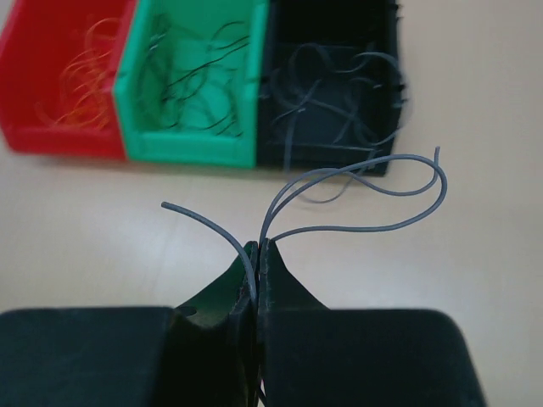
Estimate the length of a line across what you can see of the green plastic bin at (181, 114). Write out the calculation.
Real span ≈ 12.5 cm
Opposite edges: (118, 73), (259, 84)
Span in the image = √((259 - 118)² + (84 - 73)²) = 141 px
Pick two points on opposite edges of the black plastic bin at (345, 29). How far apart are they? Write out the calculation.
Real span ≈ 11.9 cm
Opposite edges: (260, 83), (402, 83)
Span in the image = 402 - 260 = 142 px
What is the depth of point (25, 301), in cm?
30.4
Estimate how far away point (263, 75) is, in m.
0.28
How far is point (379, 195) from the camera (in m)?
0.33
